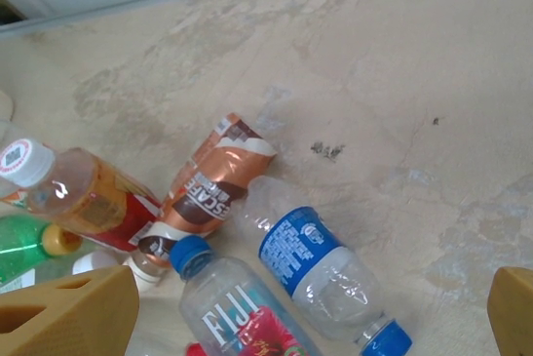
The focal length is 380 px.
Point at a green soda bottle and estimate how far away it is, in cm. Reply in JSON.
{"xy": [31, 240], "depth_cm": 33.6}
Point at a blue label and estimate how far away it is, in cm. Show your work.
Pixel: (299, 240)
Opposite edges: (271, 271), (322, 222)
Apparent size = √((322 − 271)² + (271 − 222)²) = 71 px
Physical size ≈ 4.9 cm
Depth = focal length × physical size ÷ apparent size = 380 × 4.9 ÷ 71 = 26.2 cm
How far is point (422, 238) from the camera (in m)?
0.293
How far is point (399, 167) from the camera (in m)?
0.327
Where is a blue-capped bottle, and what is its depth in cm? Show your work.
Pixel: (325, 279)
Opposite edges: (293, 300), (350, 249)
Apparent size = √((350 − 293)² + (300 − 249)²) = 76 px
Physical size ≈ 5.0 cm
Depth = focal length × physical size ÷ apparent size = 380 × 5.0 ÷ 76 = 25.0 cm
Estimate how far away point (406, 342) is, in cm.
23.6
